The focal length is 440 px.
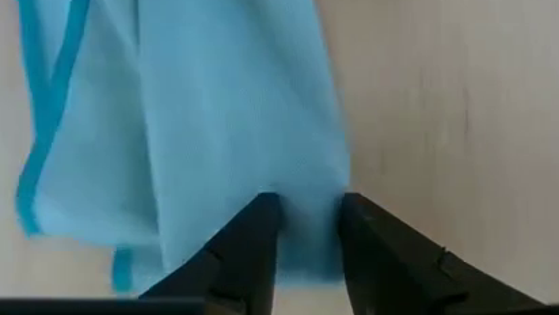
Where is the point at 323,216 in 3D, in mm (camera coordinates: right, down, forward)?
(12, 16, 117)

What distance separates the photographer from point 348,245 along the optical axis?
0.095 meters

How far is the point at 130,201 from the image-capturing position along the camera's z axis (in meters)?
0.140

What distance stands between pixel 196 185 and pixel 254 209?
0.038m

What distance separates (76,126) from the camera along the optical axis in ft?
0.471

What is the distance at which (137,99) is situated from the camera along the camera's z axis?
139 millimetres

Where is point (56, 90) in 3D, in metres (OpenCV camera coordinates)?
(-0.075, -0.023, 0.145)

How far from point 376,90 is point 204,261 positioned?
8.0cm

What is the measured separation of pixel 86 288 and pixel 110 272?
0.012 meters

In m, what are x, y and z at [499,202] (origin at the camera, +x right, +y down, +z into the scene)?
(0.061, 0.012, 0.122)

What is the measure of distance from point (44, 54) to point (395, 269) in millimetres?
137

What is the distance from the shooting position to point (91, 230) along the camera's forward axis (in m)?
0.144

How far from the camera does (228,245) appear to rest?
0.249 ft

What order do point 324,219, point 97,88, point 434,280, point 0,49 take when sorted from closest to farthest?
1. point 434,280
2. point 324,219
3. point 97,88
4. point 0,49

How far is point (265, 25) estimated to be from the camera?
12.2 cm

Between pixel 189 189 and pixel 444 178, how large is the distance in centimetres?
7.3

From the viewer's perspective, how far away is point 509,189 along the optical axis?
122mm

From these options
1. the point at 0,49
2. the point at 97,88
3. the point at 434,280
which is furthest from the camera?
the point at 0,49

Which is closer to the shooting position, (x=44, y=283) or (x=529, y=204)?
(x=529, y=204)

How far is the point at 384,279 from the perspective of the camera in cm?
7.4

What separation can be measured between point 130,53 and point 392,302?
107 mm

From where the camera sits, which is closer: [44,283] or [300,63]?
[300,63]

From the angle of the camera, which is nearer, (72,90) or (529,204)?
(529,204)
